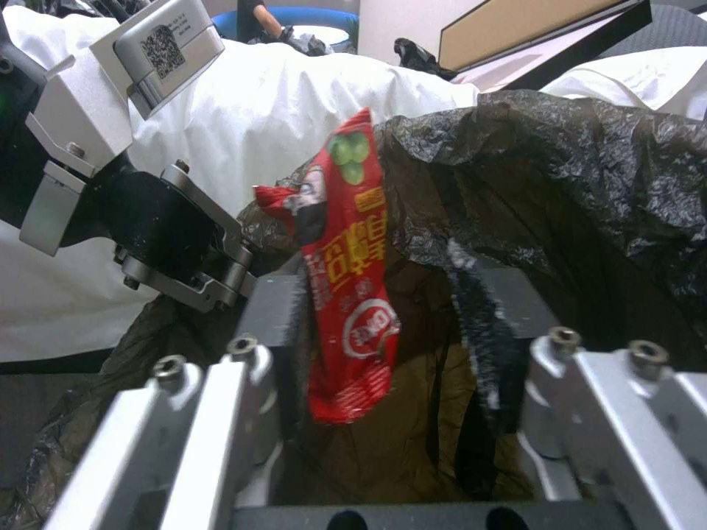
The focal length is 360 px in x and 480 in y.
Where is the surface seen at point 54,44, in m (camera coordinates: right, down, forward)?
(-0.289, -0.162, 0.340)

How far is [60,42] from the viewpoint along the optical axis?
0.342m

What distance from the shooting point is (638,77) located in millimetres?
529

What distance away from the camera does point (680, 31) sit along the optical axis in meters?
0.667

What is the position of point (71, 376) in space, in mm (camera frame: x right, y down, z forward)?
(-339, 97, 424)

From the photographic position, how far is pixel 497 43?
5.185 feet

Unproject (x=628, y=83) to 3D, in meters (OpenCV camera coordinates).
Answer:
(0.412, -0.208, 0.530)

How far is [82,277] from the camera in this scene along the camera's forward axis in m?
0.380

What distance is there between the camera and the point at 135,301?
0.417 m

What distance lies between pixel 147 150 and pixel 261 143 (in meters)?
0.113

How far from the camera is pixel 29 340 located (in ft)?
1.327

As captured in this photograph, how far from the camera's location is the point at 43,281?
373 millimetres

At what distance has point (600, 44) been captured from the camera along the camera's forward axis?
2.030 ft
